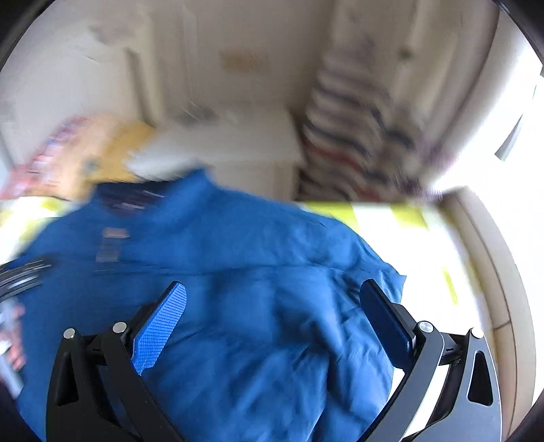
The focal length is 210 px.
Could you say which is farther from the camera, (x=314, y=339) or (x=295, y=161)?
(x=295, y=161)

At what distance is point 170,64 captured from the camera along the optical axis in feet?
1.899

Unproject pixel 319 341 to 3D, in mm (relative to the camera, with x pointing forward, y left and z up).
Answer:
(119, -29, -75)

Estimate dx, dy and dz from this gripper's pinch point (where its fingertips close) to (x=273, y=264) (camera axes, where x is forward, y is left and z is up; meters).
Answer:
(0.035, 0.002, 0.005)

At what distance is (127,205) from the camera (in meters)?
0.207

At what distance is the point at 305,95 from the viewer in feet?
2.457

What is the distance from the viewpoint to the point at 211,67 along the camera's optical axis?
24.61 inches

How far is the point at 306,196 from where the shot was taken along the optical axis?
72.6 cm

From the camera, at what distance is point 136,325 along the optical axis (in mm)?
64

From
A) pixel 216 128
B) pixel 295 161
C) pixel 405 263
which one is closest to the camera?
pixel 405 263

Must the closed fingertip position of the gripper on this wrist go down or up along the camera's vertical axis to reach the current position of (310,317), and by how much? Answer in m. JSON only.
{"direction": "down", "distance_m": 0.025}

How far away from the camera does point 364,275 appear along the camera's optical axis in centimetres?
15.8

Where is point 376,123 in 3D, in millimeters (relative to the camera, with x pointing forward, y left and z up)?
(452, -267, 264)

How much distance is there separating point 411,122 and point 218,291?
16.96 inches

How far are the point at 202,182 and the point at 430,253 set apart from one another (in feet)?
0.948

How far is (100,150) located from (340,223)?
87.9 cm

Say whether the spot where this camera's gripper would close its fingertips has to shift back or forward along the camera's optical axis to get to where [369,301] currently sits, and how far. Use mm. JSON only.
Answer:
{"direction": "back", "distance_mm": 35}

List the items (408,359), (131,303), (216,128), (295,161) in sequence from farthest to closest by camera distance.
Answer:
(216,128) → (295,161) → (131,303) → (408,359)

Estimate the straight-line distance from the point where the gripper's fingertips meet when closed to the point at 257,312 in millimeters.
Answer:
26

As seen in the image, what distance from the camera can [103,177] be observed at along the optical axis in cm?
52.3

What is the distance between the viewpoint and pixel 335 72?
444 mm

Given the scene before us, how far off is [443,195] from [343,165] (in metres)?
0.380

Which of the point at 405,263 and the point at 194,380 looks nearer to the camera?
the point at 194,380

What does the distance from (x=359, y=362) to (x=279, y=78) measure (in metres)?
0.893

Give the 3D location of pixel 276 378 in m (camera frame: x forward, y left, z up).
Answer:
(0.105, -0.002, -0.095)

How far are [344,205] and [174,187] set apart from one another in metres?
0.199

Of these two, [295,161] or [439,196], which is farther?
[295,161]
